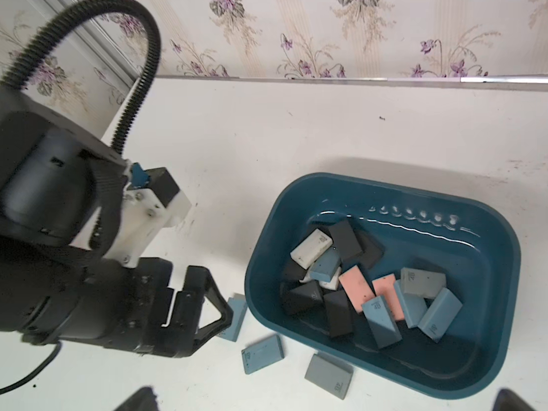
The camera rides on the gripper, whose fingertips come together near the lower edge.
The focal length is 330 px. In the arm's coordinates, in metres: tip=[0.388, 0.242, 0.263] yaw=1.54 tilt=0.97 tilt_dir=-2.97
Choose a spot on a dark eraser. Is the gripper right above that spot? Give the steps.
Dark eraser: at (342, 235)
Going straight down, the gripper lands at: (397, 406)
Error right in the picture ≈ -0.042 m
Error up in the picture ≈ 0.161 m
Picture right, in the arm's axes = (cos(yaw), sin(yaw)) = (cos(1.54), sin(1.54)) = (0.031, 1.000)
Picture up, in the arm's axes = (-sin(yaw), cos(yaw)) = (-1.000, 0.031)
Move = error right × picture right + error up × picture up = -0.042 × (0.031, 1.000) + 0.161 × (-1.000, 0.031) = (-0.162, -0.037) m
Goal = tip + move = (0.388, 0.242) + (-0.162, -0.037) = (0.226, 0.205) m
Distance to move = √((-0.162)² + (-0.037)²) = 0.166 m
Lined up (within 0.02 m)? 0.166 ≥ 0.02, so no
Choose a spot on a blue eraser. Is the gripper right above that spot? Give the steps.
Blue eraser: at (435, 322)
Going straight down, the gripper lands at: (397, 406)
Error right in the picture ≈ 0.044 m
Error up in the picture ≈ 0.066 m
Picture right, in the arm's axes = (cos(yaw), sin(yaw)) = (cos(1.54), sin(1.54)) = (0.031, 1.000)
Picture up, in the arm's axes = (-sin(yaw), cos(yaw)) = (-1.000, 0.031)
Move = error right × picture right + error up × picture up = 0.044 × (0.031, 1.000) + 0.066 × (-1.000, 0.031) = (-0.065, 0.046) m
Goal = tip + move = (0.388, 0.242) + (-0.065, 0.046) = (0.323, 0.288) m
Distance to move = √((-0.065)² + 0.046²) = 0.080 m
Lined up (within 0.02 m)? 0.080 ≥ 0.02, so no
